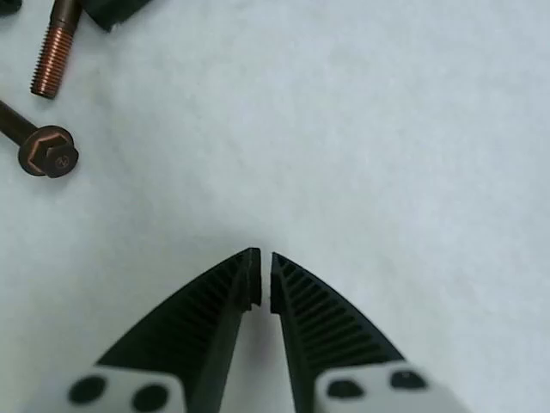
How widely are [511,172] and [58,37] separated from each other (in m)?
0.172

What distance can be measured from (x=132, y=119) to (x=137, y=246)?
4.9 centimetres

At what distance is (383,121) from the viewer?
135 mm

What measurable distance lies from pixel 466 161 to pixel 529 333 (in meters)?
0.058

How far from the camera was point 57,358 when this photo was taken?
14.4cm

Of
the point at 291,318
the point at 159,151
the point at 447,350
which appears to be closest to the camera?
the point at 291,318

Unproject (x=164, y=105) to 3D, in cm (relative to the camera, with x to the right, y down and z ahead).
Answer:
(-4.5, -3.9, 14.8)

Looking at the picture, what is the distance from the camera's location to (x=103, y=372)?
7.5 cm

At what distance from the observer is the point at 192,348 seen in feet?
0.284

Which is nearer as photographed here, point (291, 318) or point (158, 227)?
point (291, 318)

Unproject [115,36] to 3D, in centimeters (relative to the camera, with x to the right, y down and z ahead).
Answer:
(-6.6, -6.7, 15.4)

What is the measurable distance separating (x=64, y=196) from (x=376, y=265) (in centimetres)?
12.0

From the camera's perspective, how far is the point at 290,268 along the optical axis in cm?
12.4

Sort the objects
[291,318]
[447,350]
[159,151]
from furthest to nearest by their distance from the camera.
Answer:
[159,151], [447,350], [291,318]

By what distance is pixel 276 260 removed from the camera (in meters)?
0.126

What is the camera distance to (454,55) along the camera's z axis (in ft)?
0.440

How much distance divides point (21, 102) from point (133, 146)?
0.175 ft

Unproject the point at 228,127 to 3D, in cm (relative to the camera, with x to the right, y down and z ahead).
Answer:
(-2.0, -2.9, 14.4)

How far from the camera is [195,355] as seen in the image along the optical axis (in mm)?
85

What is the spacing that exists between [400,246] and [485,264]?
0.088ft

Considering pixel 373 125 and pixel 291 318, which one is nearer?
pixel 291 318

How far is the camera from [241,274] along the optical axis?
11.7 centimetres

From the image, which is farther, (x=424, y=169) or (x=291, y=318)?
(x=424, y=169)
